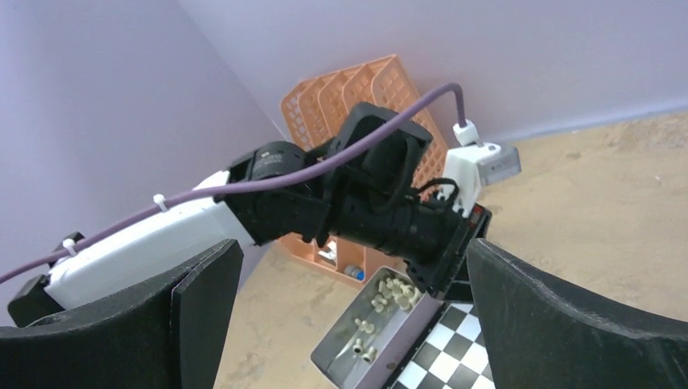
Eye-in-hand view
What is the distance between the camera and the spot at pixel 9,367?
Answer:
Around 0.051 metres.
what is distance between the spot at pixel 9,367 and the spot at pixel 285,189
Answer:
Around 0.252 metres.
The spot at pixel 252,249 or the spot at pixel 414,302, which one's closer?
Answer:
The spot at pixel 414,302.
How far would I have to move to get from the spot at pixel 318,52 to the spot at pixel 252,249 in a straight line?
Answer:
Around 0.504 metres.
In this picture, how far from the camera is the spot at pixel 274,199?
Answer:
Around 0.304 metres.
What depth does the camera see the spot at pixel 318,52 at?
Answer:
Around 0.874 metres.
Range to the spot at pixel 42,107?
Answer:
Around 0.750 metres.
